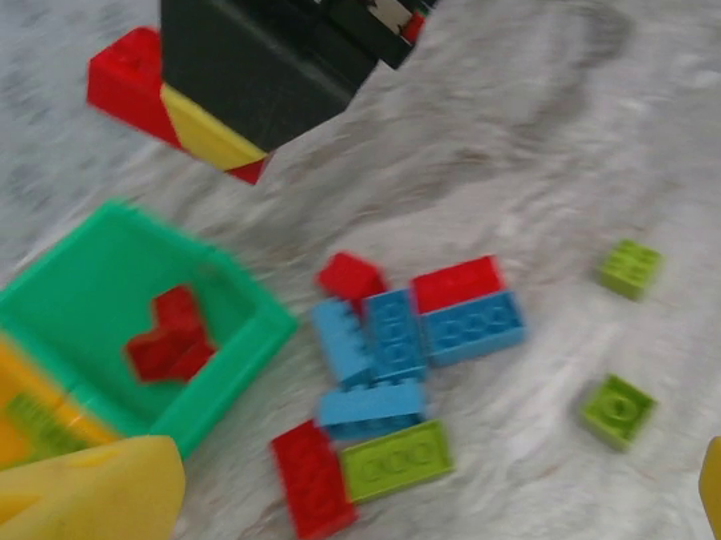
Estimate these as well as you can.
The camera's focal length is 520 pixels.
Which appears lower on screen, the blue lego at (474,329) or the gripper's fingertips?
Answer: the gripper's fingertips
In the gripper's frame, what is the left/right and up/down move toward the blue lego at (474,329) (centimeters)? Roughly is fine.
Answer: right 2 centimetres, down 11 centimetres
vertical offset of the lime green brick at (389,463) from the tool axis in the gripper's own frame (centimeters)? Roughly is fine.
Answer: down 17 centimetres
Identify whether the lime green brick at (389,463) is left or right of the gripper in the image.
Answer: left
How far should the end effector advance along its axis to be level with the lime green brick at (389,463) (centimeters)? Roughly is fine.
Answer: approx. 16 centimetres
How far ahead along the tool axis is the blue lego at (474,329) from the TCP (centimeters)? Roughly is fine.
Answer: approx. 22 centimetres
